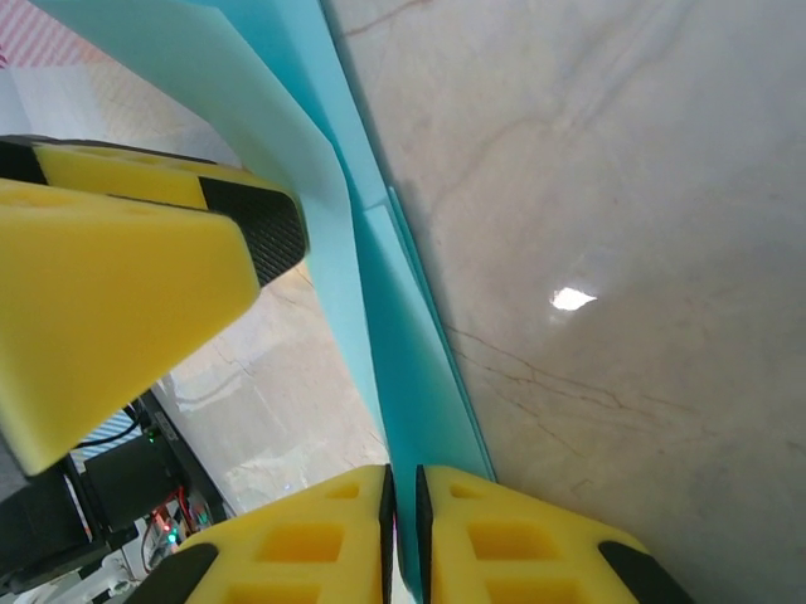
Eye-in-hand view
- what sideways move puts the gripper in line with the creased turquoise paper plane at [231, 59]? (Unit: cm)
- left 3.2 centimetres
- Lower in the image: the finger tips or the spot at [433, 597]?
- the spot at [433, 597]
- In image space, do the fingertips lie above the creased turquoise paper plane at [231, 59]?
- no
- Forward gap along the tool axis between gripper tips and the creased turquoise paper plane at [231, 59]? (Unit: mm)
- 32 millimetres
